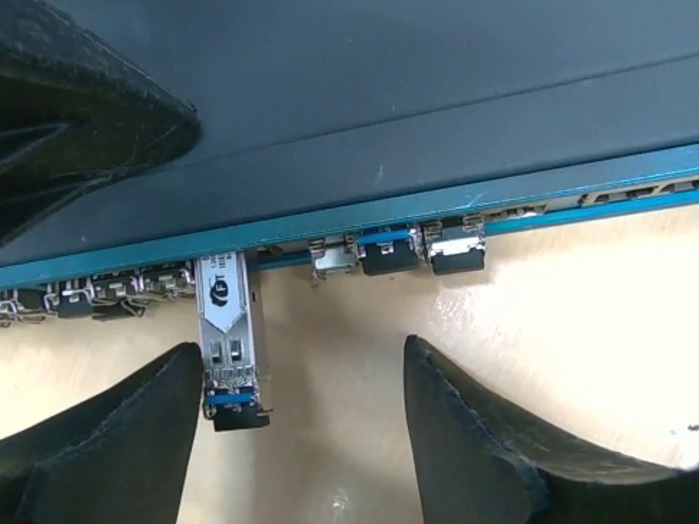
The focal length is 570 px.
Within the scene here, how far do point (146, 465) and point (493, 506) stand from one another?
0.062 meters

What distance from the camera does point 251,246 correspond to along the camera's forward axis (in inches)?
4.98

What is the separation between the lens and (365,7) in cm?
11.9

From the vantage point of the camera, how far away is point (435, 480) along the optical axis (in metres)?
0.108

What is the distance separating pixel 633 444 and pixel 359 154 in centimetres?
9.5

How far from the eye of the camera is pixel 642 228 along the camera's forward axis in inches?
5.73

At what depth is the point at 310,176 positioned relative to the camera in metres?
0.118

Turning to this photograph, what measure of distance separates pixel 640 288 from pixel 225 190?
10.3 centimetres

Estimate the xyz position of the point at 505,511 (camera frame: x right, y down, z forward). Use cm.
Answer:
(1.9, 3.0, 6.8)

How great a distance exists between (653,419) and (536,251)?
49 mm

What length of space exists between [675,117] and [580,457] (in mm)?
66

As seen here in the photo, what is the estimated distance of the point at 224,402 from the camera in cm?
12.8

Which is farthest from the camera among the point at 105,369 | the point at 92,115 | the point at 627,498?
the point at 105,369

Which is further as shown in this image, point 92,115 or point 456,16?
point 456,16

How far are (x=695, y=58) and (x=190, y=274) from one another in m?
0.111

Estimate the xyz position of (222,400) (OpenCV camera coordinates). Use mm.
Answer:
(-29, 32, 128)

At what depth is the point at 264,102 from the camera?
12.2cm

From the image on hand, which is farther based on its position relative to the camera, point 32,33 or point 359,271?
point 359,271

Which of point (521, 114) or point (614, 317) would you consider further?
point (614, 317)

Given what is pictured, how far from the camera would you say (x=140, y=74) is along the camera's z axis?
9.7 cm

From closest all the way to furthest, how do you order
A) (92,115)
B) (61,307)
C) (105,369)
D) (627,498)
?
(627,498)
(92,115)
(61,307)
(105,369)

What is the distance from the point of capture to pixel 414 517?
0.146 metres

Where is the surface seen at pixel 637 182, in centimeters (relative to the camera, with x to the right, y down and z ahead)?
(5.3, -1.5, 10.8)
